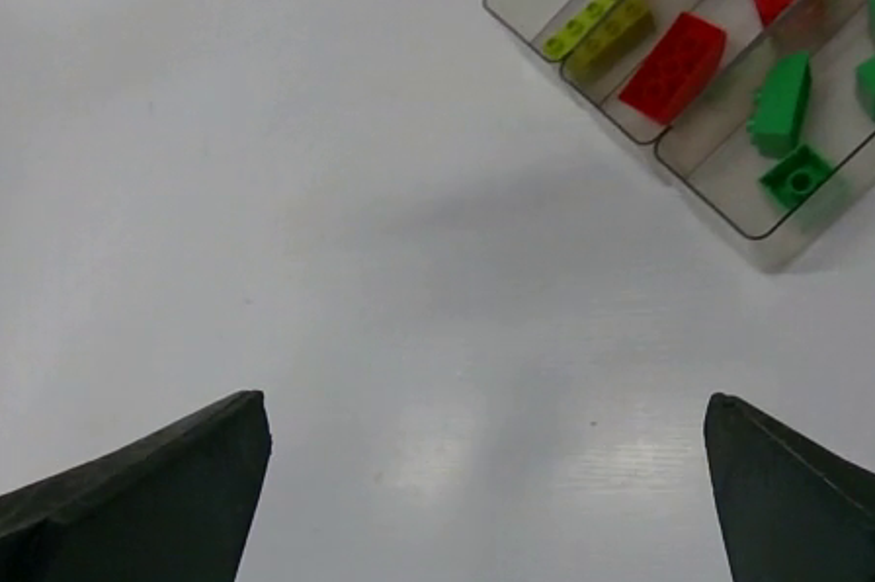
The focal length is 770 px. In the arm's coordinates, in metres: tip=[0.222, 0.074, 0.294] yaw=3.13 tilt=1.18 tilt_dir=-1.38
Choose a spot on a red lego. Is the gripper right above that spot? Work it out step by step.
Red lego: pixel (684, 57)
Going straight down, the gripper lands at: (744, 482)
Gap right in the picture ~ -0.011 m
Gap up in the picture ~ 0.237 m
Picture right, in the arm's axes = (cos(yaw), sin(yaw)) = (cos(3.13), sin(3.13)) = (-1.000, 0.012)
Picture up, in the arm's axes = (-sin(yaw), cos(yaw)) = (-0.012, -1.000)
Move = gap right * picture right + gap up * picture up = -0.011 * (-1.000, 0.012) + 0.237 * (-0.012, -1.000) = (0.008, -0.237) m
Goal = tip + move = (0.222, 0.074) + (0.008, -0.237) = (0.230, -0.163) m
Distance to move = sqrt(0.008**2 + (-0.237)**2) = 0.237 m
Lined up (within 0.02 m)? 0.237 >= 0.02, so no
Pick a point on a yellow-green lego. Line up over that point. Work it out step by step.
Yellow-green lego: pixel (563, 41)
Going straight down, the gripper lands at: (744, 482)
Gap right in the picture ~ -0.085 m
Gap up in the picture ~ 0.268 m
Picture right, in the arm's axes = (cos(yaw), sin(yaw)) = (cos(3.13), sin(3.13)) = (-1.000, 0.012)
Picture up, in the arm's axes = (-sin(yaw), cos(yaw)) = (-0.012, -1.000)
Move = gap right * picture right + gap up * picture up = -0.085 * (-1.000, 0.012) + 0.268 * (-0.012, -1.000) = (0.082, -0.269) m
Goal = tip + move = (0.222, 0.074) + (0.082, -0.269) = (0.304, -0.195) m
Distance to move = sqrt(0.082**2 + (-0.269)**2) = 0.281 m
Lined up to begin with (within 0.02 m)? 0.281 >= 0.02, so no
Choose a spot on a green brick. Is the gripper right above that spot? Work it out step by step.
Green brick: pixel (776, 124)
Going straight down, the gripper lands at: (744, 482)
Gap right in the picture ~ 0.036 m
Gap up in the picture ~ 0.178 m
Picture right, in the arm's axes = (cos(yaw), sin(yaw)) = (cos(3.13), sin(3.13)) = (-1.000, 0.012)
Picture up, in the arm's axes = (-sin(yaw), cos(yaw)) = (-0.012, -1.000)
Move = gap right * picture right + gap up * picture up = 0.036 * (-1.000, 0.012) + 0.178 * (-0.012, -1.000) = (-0.038, -0.178) m
Goal = tip + move = (0.222, 0.074) + (-0.038, -0.178) = (0.184, -0.104) m
Distance to move = sqrt((-0.038)**2 + (-0.178)**2) = 0.182 m
Lined up (within 0.02 m)? 0.182 >= 0.02, so no
